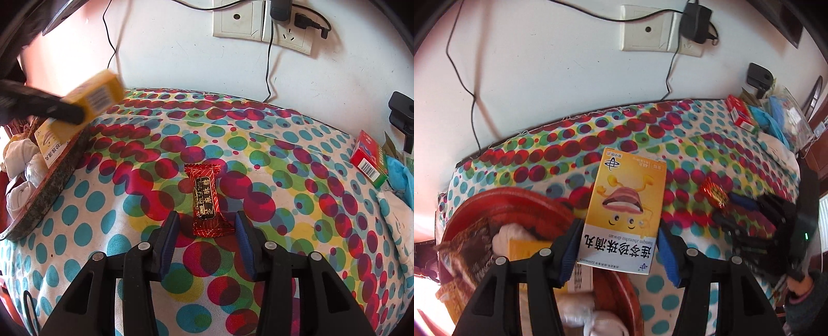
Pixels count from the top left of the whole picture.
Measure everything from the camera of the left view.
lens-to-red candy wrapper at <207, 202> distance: 11.8 cm
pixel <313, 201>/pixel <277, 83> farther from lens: pixel <277, 83>
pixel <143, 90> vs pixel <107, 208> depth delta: 17.6 cm
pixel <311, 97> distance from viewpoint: 22.1 cm
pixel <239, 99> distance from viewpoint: 26.7 cm
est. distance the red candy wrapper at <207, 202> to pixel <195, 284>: 6.4 cm
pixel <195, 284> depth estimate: 9.5 cm
